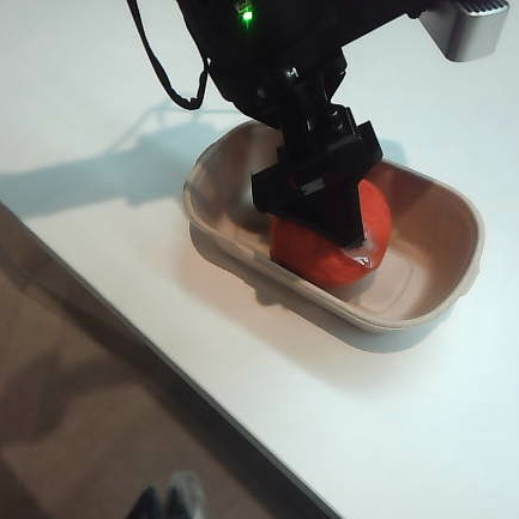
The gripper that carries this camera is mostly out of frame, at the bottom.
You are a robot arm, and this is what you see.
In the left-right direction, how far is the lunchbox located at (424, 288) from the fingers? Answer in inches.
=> 5.6 in right
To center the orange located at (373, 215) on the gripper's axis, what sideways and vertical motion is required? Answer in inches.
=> 3.9 in right, 2.2 in down
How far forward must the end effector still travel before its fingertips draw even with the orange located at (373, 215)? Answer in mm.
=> About 249 mm
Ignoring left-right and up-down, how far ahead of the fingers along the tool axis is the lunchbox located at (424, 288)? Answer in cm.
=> About 25.1 cm
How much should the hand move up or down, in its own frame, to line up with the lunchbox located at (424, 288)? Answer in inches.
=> 4.3 in down
